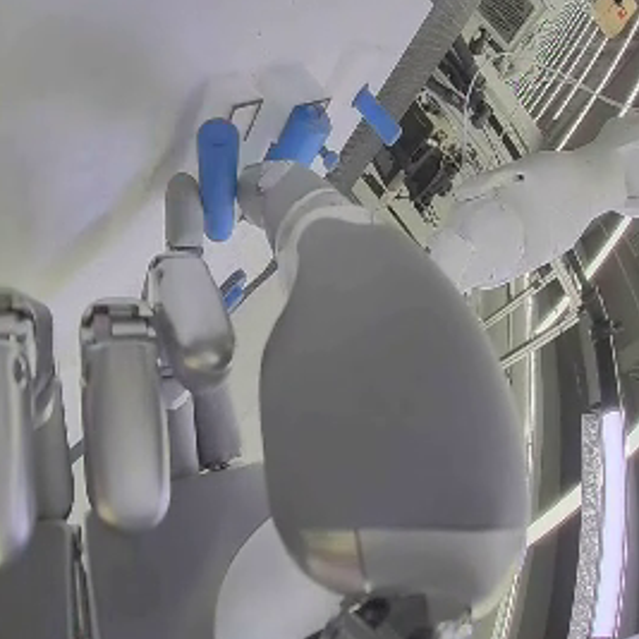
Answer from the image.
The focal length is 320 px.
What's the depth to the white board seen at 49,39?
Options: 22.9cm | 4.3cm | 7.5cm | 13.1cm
4.3cm

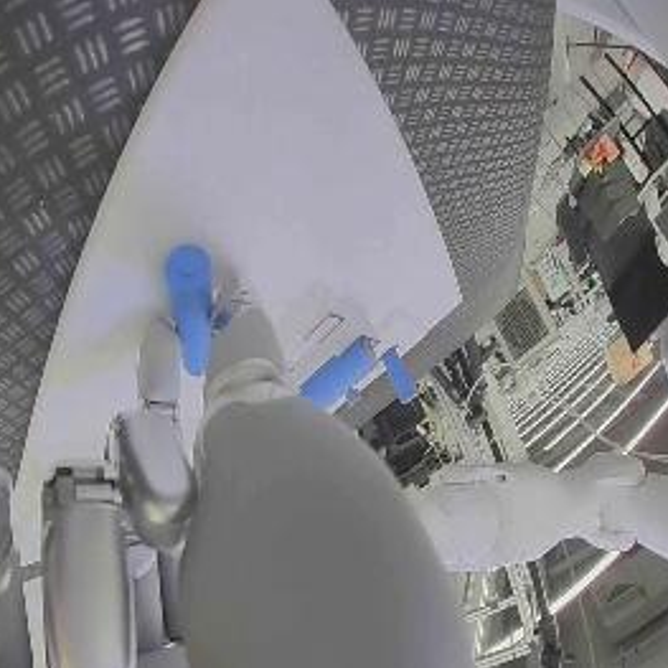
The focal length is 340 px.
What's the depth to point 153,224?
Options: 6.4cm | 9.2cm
9.2cm

